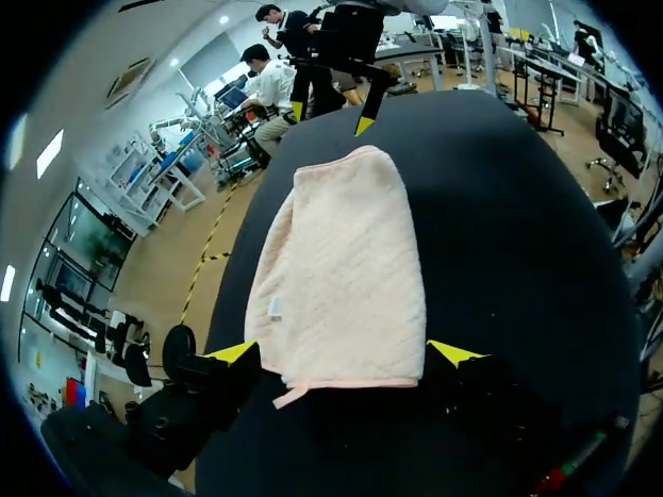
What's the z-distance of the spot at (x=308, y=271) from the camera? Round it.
29 centimeters.
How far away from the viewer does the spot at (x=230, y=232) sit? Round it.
183 centimeters.
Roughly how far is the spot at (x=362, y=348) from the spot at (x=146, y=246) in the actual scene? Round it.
403 centimeters.
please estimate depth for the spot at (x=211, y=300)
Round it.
146 centimeters.
